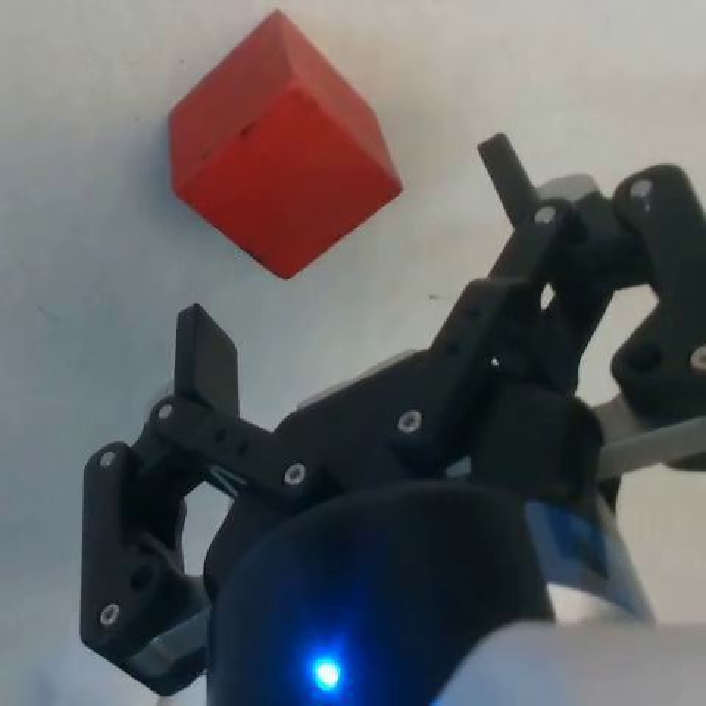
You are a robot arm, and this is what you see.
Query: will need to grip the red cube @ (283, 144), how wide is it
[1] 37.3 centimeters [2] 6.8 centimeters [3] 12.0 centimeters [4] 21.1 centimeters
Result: [2] 6.8 centimeters
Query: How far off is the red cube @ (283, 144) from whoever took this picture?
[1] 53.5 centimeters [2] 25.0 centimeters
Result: [2] 25.0 centimeters
